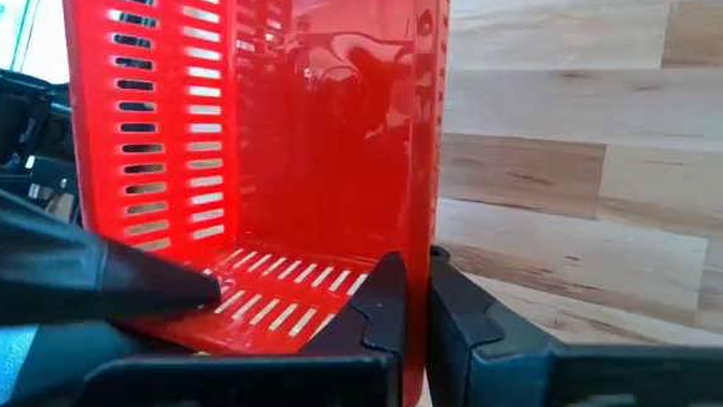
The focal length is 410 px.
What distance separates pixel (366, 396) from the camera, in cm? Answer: 3.5 centimetres.
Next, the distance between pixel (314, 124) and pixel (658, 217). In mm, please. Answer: Around 184 millimetres, point to point.
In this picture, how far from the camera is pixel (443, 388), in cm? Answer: Looks like 7.5 centimetres.
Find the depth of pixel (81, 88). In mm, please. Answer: The depth is 138 millimetres.
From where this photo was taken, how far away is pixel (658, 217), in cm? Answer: Its depth is about 20.6 centimetres.
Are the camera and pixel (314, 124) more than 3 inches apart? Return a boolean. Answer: True
